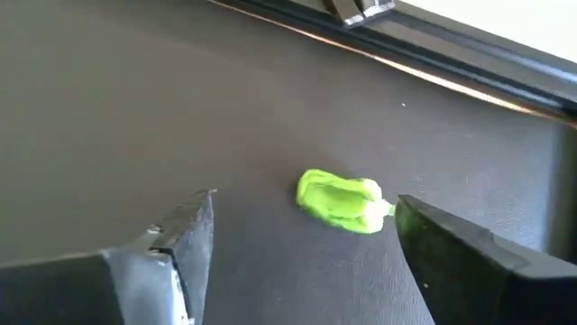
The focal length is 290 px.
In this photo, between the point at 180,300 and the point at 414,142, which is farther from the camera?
the point at 414,142

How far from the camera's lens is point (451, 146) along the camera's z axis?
15.4cm

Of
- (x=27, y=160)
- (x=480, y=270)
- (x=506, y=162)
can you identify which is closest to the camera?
(x=480, y=270)

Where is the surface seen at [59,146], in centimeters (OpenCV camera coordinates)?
(-10.8, -0.8, 13.7)

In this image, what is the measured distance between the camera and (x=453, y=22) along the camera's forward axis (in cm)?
15.0

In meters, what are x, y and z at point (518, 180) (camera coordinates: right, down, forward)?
(0.123, 0.009, 0.155)

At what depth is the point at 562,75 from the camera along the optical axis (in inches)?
6.09

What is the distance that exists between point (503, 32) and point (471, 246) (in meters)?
0.14

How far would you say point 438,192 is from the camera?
0.15m

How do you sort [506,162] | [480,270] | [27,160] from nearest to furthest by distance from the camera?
[480,270] → [27,160] → [506,162]

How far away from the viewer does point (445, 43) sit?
6.04 inches

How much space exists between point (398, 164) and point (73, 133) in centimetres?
16.0

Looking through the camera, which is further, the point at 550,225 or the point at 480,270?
the point at 550,225

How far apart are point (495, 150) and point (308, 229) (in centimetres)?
11.0

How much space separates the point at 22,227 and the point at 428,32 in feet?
0.71

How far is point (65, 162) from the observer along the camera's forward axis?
136 mm

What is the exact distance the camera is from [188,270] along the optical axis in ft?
0.24

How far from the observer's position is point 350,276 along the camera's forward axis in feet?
0.46

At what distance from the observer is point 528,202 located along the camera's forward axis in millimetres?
154

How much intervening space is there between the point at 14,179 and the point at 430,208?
174 millimetres

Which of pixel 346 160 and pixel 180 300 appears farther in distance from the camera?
pixel 346 160

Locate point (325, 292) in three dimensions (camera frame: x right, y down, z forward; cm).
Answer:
(1.8, 6.1, 13.9)

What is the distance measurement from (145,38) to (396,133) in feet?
0.45
